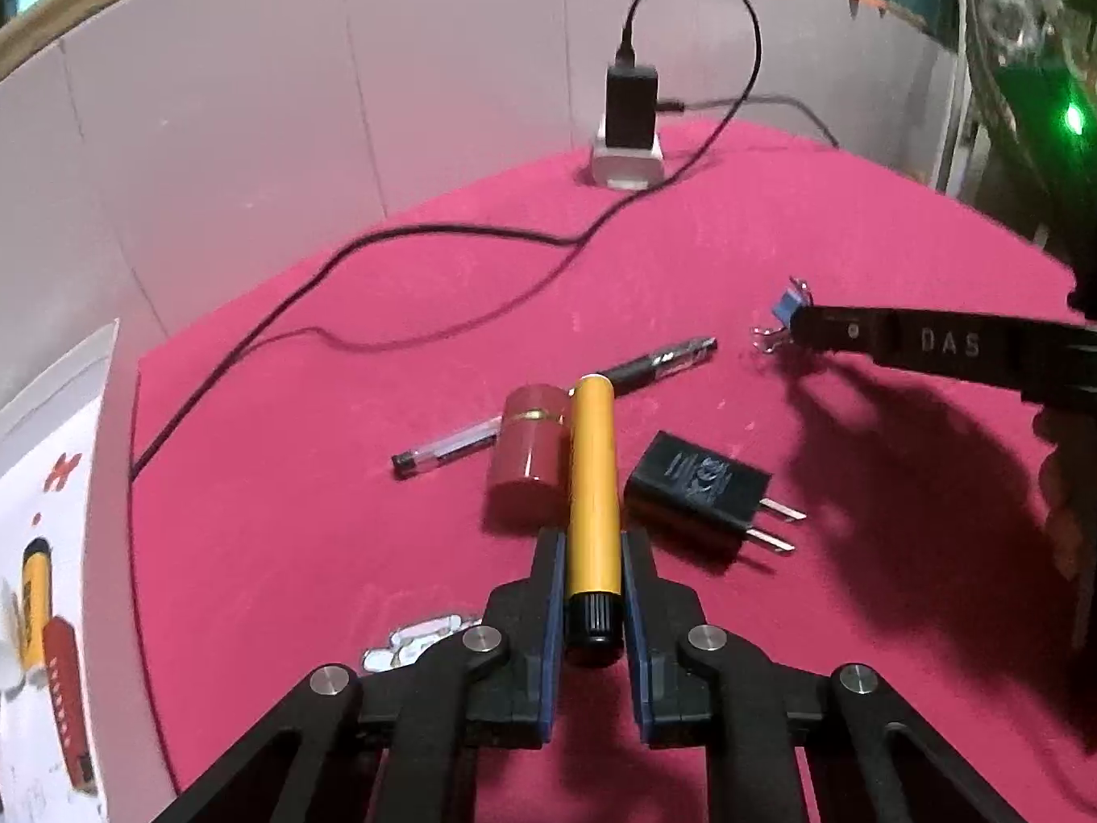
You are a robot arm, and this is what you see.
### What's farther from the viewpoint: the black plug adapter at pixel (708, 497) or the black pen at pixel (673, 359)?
the black pen

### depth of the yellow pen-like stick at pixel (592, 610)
4.0 inches

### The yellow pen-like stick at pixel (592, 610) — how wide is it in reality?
0.5 inches

